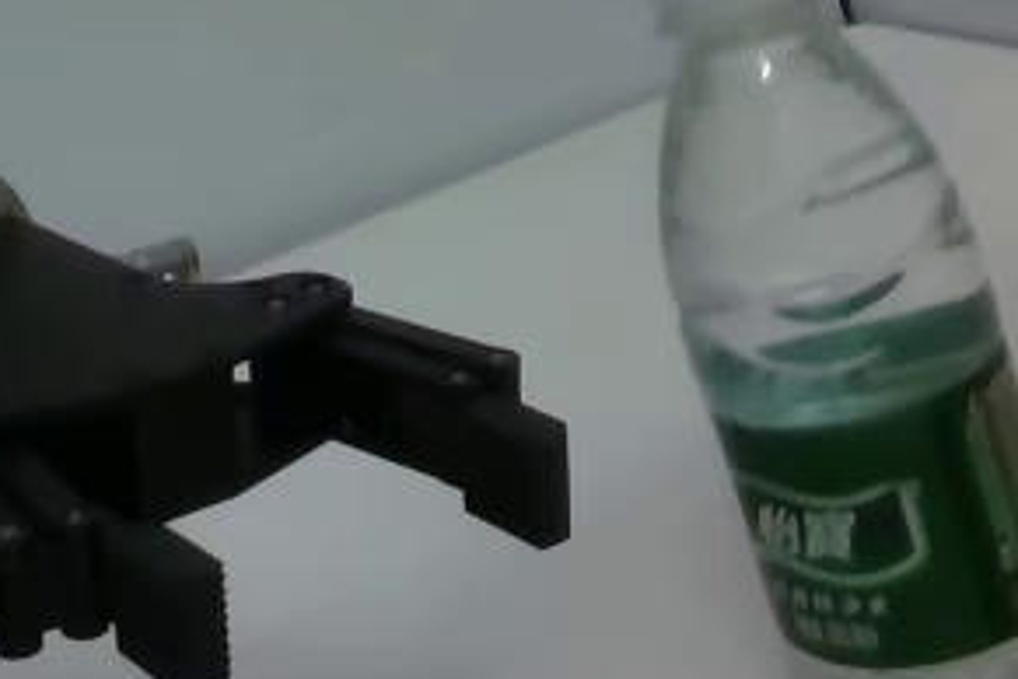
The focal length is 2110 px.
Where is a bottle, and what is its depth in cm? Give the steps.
Location: (834, 302)
Edges: (705, 384), (992, 293)
Apparent size = √((992 − 705)² + (384 − 293)²) = 301 px
Actual size ≈ 5.7 cm
Distance = focal length × actual size ÷ apparent size = 2110 × 5.7 ÷ 301 = 40.0 cm
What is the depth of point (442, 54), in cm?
90.8
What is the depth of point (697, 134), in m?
0.415
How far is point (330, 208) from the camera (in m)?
0.908
